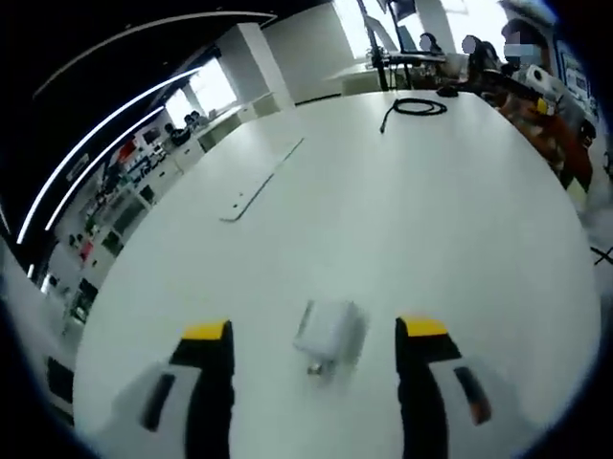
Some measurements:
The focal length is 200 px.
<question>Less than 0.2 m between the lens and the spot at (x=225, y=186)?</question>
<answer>no</answer>
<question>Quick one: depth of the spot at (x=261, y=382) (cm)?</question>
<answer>14.1</answer>
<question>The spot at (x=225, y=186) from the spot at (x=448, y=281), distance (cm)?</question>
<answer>47.1</answer>
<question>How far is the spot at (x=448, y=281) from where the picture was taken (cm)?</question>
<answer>14.8</answer>
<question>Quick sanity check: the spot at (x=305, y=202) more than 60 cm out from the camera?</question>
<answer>no</answer>
